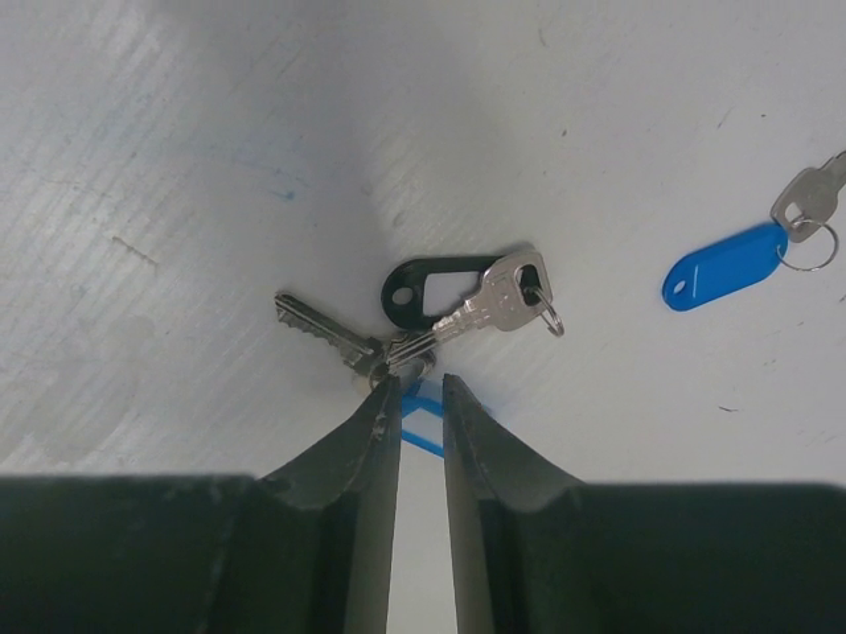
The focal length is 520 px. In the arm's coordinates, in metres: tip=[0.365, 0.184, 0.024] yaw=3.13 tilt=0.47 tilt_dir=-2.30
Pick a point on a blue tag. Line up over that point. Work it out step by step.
Blue tag: pixel (742, 260)
Spot straight below the gripper: (411, 368)
Error right in the picture ≈ 0.118 m
Error up in the picture ≈ 0.019 m
Picture right, in the arm's axes = (cos(yaw), sin(yaw)) = (cos(3.13), sin(3.13)) = (-1.000, 0.012)
Picture up, in the arm's axes = (-sin(yaw), cos(yaw)) = (-0.012, -1.000)
Move = error right × picture right + error up × picture up = 0.118 × (-1.000, 0.012) + 0.019 × (-0.012, -1.000) = (-0.118, -0.018) m
Target = tip + move = (0.365, 0.184) + (-0.118, -0.018) = (0.247, 0.166) m
Length of the move = √((-0.118)² + (-0.018)²) = 0.119 m
Already lined up (within 0.02 m)? 0.119 ≥ 0.02, so no
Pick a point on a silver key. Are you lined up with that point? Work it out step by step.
Silver key: pixel (814, 190)
Spot straight below the gripper: (411, 368)
Error right in the picture ≈ 0.141 m
Error up in the picture ≈ 0.042 m
Picture right, in the arm's axes = (cos(yaw), sin(yaw)) = (cos(3.13), sin(3.13)) = (-1.000, 0.012)
Picture up, in the arm's axes = (-sin(yaw), cos(yaw)) = (-0.012, -1.000)
Move = error right × picture right + error up × picture up = 0.141 × (-1.000, 0.012) + 0.042 × (-0.012, -1.000) = (-0.142, -0.040) m
Target = tip + move = (0.365, 0.184) + (-0.142, -0.040) = (0.223, 0.144) m
Length of the move = √((-0.142)² + (-0.040)²) = 0.148 m
Lined up (within 0.02 m)? 0.148 ≥ 0.02, so no
